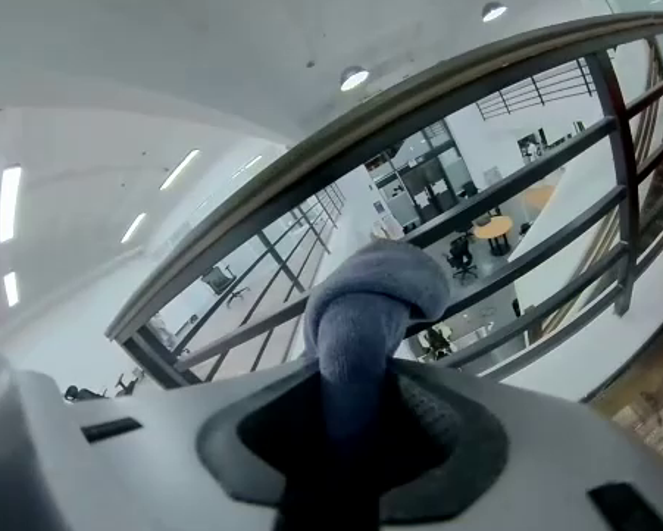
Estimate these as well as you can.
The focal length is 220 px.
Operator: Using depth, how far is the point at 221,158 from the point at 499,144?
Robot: 9.33 metres
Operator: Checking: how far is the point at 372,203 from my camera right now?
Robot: 8.12 metres
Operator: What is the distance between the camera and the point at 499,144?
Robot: 6.21 metres
